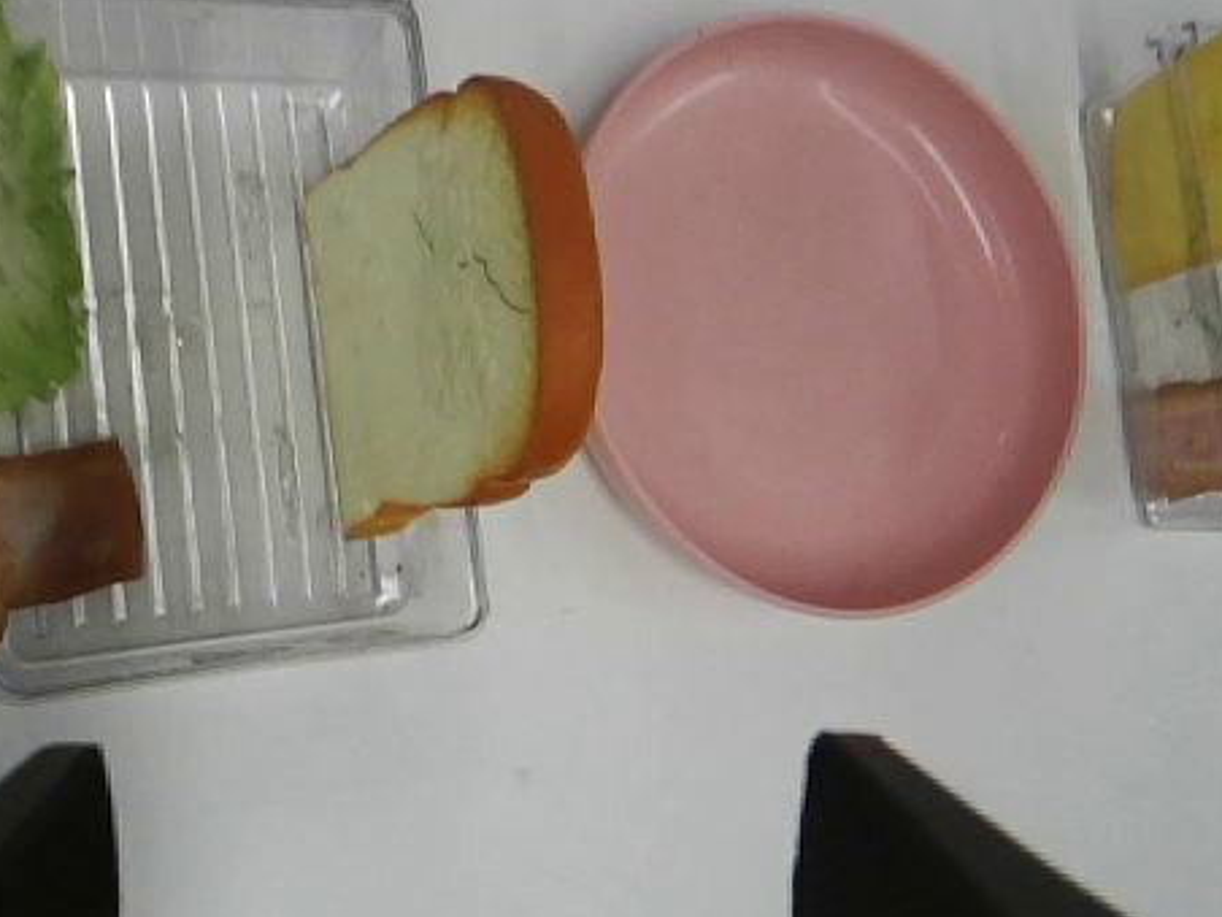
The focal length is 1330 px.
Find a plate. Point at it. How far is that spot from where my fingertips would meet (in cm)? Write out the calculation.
Where the fingertips would meet: pixel (451, 832), depth: about 12.1 cm
Plate: pixel (839, 407), depth: about 47.7 cm
Ahead = object depth - fingertip depth = 47.7 - 12.1 = 35.6 cm
Right of the fingertips: about 13.8 cm
Down from the fingertips: about -5.8 cm
Straight-line distance = sqrt(ahead^2 + right^2 + down^2) = sqrt(35.6^2 + 13.8^2 + (-5.8)^2) = 38.6 cm
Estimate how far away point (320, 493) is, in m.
0.407
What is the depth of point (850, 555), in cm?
46.5
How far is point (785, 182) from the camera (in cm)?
47.9
